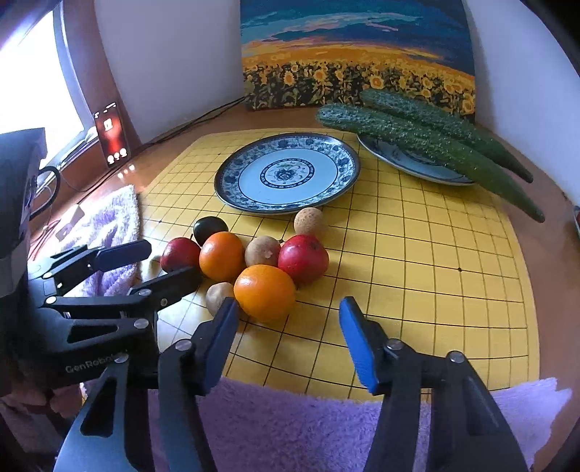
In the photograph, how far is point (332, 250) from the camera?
6.31 inches

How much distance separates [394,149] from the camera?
9.07 inches

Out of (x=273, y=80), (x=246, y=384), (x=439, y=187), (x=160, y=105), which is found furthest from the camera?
(x=160, y=105)

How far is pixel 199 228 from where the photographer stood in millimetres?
158

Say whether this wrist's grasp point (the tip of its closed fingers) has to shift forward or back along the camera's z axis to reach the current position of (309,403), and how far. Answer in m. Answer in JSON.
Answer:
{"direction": "back", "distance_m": 0.036}

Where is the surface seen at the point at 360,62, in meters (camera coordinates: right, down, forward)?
(0.133, -0.343, 0.303)

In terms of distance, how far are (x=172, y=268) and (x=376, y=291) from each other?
0.140 meters

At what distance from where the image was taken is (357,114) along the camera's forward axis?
0.674ft

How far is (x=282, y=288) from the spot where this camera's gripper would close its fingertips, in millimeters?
18

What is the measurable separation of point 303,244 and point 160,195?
0.719 ft

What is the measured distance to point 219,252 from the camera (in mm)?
138

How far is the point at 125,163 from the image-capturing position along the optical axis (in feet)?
1.276

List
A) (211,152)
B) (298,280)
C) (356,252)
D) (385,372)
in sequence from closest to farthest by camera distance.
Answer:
(385,372), (298,280), (356,252), (211,152)

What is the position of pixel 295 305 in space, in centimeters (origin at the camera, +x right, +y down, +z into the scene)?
(0.3, 3.9, 13.8)

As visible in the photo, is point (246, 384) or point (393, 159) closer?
point (246, 384)

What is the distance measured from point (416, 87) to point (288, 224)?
38.8 cm

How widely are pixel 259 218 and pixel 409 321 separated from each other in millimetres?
143

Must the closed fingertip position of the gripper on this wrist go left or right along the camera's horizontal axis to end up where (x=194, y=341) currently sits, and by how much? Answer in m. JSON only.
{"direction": "left", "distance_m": 0.039}

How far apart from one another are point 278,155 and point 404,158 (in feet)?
0.480

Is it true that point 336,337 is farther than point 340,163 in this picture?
No

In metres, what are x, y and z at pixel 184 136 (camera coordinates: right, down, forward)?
(-0.226, -0.227, 0.397)

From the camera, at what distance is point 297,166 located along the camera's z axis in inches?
9.02

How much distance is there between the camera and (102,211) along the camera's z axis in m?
0.223

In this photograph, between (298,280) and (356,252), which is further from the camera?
(356,252)

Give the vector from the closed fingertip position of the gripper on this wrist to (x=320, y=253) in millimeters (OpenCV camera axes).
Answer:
(17, -31, 2)

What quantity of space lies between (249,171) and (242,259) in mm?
130

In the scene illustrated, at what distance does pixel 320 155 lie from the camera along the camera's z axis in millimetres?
238
